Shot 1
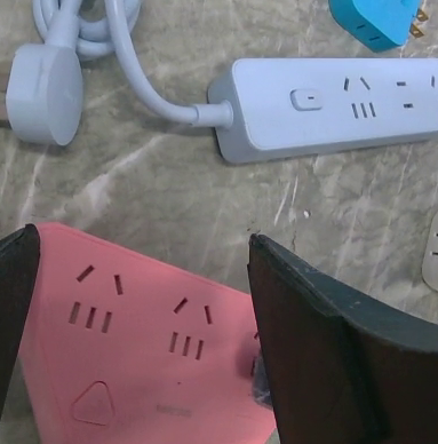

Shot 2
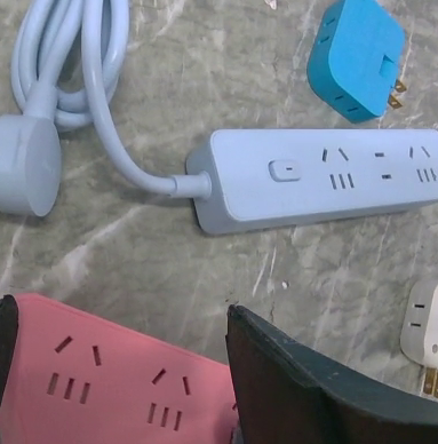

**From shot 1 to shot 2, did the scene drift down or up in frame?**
down

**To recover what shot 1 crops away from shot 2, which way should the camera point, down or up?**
up

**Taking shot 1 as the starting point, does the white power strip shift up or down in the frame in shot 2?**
down

